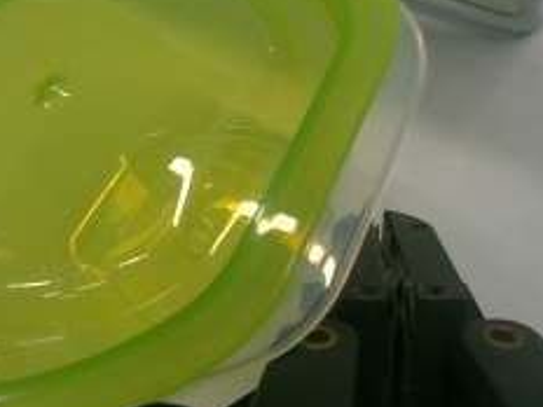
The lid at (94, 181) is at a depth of 0.146 m.
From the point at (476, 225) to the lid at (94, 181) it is 0.101 m.
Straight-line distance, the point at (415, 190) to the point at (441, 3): 0.061 m.
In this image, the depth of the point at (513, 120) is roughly 0.128 m.
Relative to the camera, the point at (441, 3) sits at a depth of 0.148 m.
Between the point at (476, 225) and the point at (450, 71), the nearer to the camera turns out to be the point at (476, 225).
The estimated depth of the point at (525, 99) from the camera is 0.130 m.
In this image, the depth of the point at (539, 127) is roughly 0.125 m.
